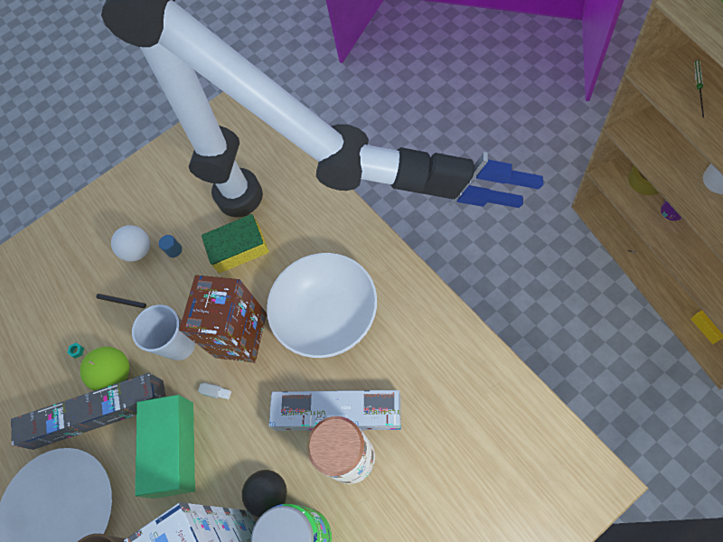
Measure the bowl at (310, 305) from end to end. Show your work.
Real span ≈ 15.4 cm
Edges: (267, 305), (376, 305)
Span in the image = 376 - 267 = 109 px
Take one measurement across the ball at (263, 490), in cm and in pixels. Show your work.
Real span ≈ 5.3 cm
Edges: (243, 502), (283, 480)
Span in the image = √((283 - 243)² + (502 - 480)²) = 46 px
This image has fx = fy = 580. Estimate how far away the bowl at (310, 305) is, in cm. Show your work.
Distance = focal length × real span / span in the image = 580 × 15.4 / 109 = 81.9 cm
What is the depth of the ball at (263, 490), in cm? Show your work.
Distance = focal length × real span / span in the image = 580 × 5.3 / 46 = 66.8 cm
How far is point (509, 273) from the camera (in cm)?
183.1
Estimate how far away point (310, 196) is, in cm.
94.0
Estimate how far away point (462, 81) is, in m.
2.165
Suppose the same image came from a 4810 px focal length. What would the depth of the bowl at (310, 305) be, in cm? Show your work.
Distance = focal length × real span / span in the image = 4810 × 15.4 / 109 = 679.6 cm
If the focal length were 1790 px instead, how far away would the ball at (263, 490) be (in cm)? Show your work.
Distance = focal length × real span / span in the image = 1790 × 5.3 / 46 = 206.2 cm
